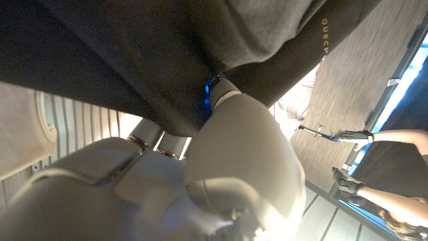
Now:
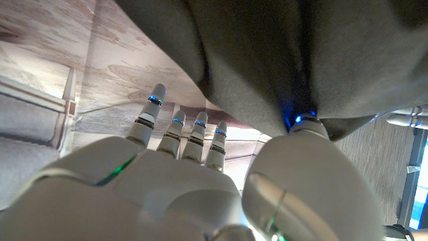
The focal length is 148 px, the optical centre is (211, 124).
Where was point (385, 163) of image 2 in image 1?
[370, 78]
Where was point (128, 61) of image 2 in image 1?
out of view
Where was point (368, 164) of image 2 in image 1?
[355, 81]
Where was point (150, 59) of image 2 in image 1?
out of view
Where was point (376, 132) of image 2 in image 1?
[372, 48]
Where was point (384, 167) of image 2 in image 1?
[368, 82]
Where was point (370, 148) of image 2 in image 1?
[361, 65]
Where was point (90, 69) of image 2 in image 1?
out of view
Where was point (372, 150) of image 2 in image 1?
[362, 67]
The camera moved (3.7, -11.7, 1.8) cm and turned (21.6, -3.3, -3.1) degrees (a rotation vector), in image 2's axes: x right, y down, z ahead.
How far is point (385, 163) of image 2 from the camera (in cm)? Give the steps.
Same point in image 1: (370, 78)
Lens distortion: small, but non-square pixels can throw off triangulation
Estimated depth ≈ 146.3 cm
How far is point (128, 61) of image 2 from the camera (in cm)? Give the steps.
Same point in image 1: out of view, so can't triangulate
Estimated depth ≈ 30.1 cm
